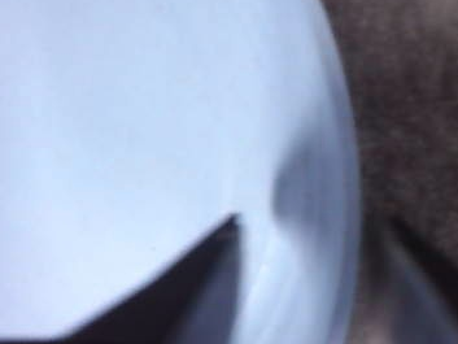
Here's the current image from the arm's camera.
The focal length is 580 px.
Am I, at my fingertips, closer than 0.04 m to the plate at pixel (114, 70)?
Answer: nope
